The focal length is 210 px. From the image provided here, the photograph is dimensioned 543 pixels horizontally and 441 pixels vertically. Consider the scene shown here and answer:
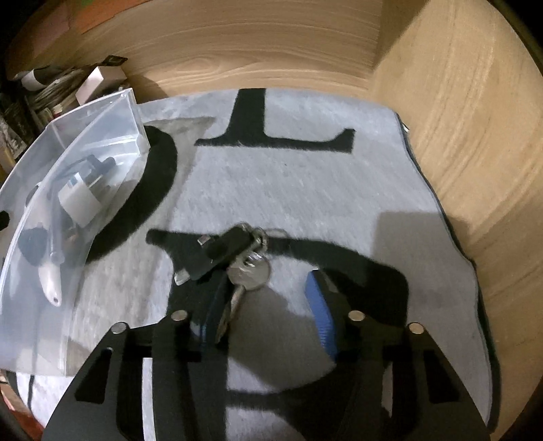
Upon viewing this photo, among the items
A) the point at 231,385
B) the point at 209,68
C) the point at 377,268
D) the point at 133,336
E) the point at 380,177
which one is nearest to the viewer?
the point at 133,336

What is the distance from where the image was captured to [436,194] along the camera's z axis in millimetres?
160

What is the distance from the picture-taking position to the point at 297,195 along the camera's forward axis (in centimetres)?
16.0

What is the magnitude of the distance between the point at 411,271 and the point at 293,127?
0.185m

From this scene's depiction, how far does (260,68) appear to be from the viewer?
10.60 inches

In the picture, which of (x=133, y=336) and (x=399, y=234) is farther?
(x=399, y=234)

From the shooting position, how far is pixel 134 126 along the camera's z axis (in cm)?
17.2

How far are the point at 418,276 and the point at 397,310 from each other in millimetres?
33

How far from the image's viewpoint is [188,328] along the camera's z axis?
0.227 ft

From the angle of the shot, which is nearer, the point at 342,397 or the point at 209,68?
the point at 342,397

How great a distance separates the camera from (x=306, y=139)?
203 millimetres

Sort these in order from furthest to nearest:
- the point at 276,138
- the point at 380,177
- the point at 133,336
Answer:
the point at 276,138
the point at 380,177
the point at 133,336

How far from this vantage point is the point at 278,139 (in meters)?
0.201

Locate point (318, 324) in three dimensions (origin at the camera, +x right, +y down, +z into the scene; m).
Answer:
(0.024, 0.045, 0.086)

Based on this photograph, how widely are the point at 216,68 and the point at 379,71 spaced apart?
0.263 meters

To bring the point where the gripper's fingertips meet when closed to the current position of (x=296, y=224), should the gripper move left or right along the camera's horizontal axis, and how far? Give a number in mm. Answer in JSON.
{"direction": "right", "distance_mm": 20}

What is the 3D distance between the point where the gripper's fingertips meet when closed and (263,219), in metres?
0.045

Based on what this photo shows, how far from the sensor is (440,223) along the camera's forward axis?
0.143 metres

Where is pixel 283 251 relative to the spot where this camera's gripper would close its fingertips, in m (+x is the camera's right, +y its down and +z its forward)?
(0.010, -0.020, 0.004)

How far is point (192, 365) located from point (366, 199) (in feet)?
0.564

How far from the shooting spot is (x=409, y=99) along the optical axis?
0.584 ft

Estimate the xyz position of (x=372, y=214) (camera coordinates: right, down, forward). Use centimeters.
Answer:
(8.3, -0.9, 15.0)

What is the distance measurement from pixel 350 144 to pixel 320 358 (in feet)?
0.661

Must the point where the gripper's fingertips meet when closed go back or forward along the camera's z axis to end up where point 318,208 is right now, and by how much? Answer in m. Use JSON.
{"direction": "forward", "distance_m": 0.024}

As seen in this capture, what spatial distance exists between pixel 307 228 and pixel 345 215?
0.033 meters

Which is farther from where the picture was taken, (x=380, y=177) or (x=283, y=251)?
(x=380, y=177)

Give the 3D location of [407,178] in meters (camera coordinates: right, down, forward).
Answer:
(0.143, -0.047, 0.174)
